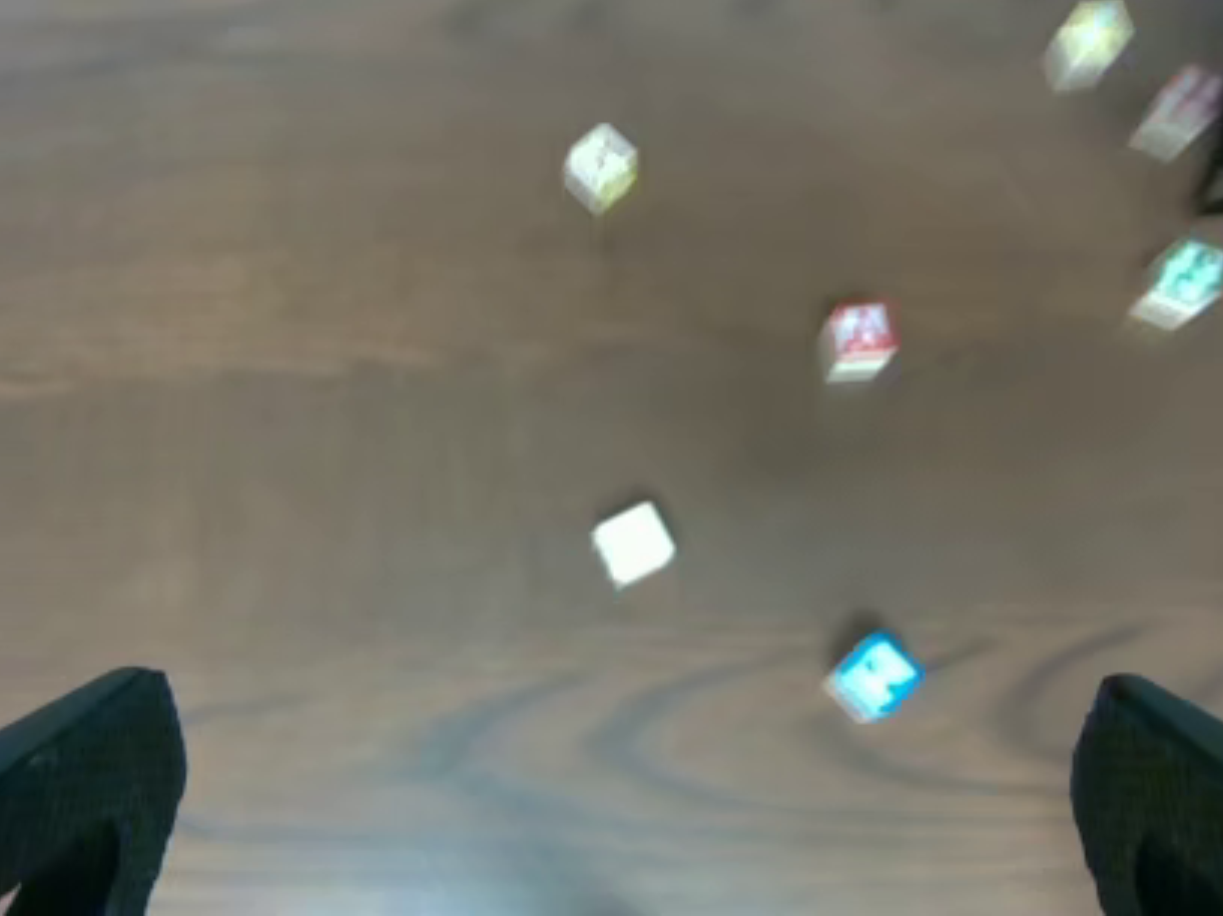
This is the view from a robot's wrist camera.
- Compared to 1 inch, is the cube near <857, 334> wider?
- yes
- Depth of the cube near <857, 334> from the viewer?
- The cube near <857, 334> sits about 21.6 inches away.
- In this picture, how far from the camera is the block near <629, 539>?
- Approximately 19.9 inches.
